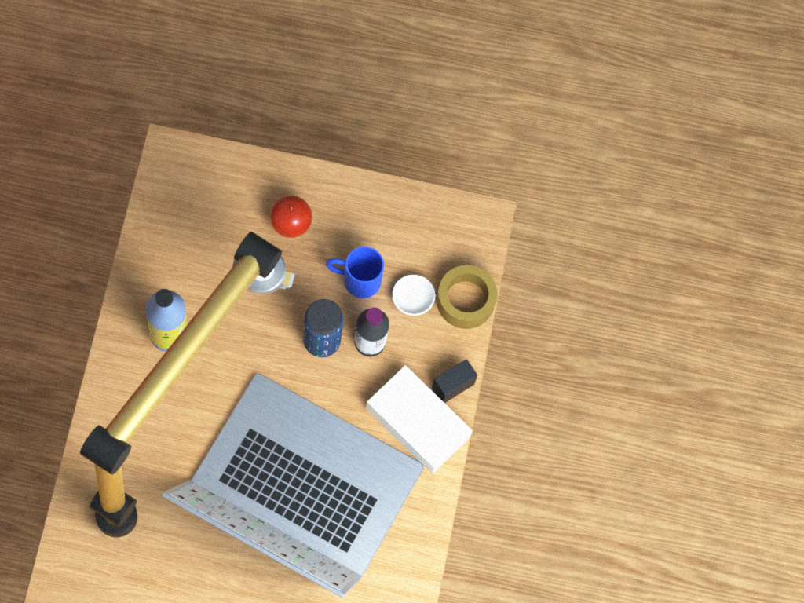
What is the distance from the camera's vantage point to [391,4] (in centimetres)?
496.8

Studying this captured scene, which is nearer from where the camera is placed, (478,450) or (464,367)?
(464,367)

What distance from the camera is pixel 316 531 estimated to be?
3.86m

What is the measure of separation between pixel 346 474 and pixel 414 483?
0.12 metres

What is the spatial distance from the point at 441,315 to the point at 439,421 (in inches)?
8.64

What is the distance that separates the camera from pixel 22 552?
452.3 centimetres

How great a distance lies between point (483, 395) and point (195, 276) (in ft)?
3.00

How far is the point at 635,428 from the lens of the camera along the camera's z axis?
4691 millimetres

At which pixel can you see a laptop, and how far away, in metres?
(300,485), 3.887 metres

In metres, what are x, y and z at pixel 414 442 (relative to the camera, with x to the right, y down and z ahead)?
(0.023, 0.252, 3.886)

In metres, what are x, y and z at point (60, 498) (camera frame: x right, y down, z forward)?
(-0.606, 0.351, 3.864)

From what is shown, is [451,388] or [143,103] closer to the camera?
[451,388]

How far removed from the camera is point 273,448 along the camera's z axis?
12.811ft

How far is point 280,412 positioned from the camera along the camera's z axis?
3927mm

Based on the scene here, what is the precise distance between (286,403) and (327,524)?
23.4 centimetres

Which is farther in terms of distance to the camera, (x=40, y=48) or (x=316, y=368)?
(x=40, y=48)

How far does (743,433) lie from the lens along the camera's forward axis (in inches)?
185.18

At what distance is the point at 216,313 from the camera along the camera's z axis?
3558 millimetres
